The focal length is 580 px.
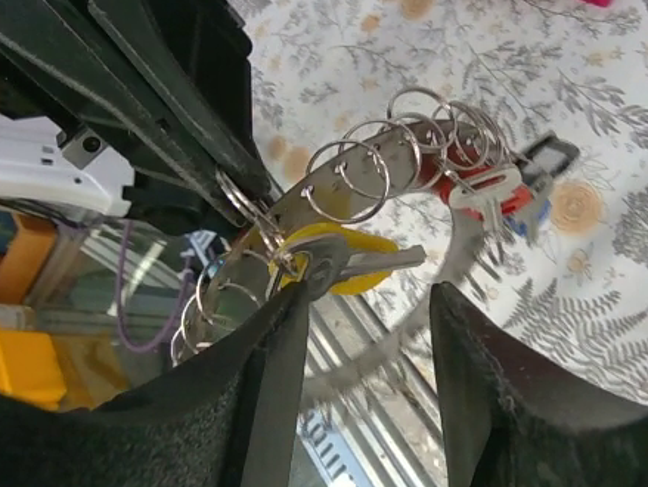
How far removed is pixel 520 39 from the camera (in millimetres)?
465

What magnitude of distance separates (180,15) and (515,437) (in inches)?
6.61

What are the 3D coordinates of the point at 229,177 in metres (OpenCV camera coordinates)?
(-0.024, -0.017, 0.150)

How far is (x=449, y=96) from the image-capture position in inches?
19.68

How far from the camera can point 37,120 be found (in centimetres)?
48.0

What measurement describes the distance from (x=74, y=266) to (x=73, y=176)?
0.44 meters

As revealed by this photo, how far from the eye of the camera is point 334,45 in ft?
1.98

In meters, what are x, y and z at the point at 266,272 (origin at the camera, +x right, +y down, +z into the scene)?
(-0.015, 0.008, 0.158)

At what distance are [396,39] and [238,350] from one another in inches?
20.01

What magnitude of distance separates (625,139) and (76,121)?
1.187 feet

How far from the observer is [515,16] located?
471 mm

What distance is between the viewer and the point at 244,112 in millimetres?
183

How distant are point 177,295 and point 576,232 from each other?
458 millimetres

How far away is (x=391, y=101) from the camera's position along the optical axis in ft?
1.74

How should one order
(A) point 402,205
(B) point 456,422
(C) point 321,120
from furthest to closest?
(C) point 321,120 → (A) point 402,205 → (B) point 456,422

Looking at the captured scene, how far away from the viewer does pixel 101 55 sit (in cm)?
15.0

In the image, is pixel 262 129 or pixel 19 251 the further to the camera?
pixel 19 251

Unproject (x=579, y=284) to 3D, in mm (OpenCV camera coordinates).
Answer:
(185, 29, 405)

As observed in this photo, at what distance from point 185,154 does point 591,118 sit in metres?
0.37

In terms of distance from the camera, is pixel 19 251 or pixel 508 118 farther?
pixel 19 251

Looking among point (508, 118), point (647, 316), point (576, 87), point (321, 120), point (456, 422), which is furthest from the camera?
point (321, 120)

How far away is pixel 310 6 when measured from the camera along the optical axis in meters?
0.64

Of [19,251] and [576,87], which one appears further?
[19,251]
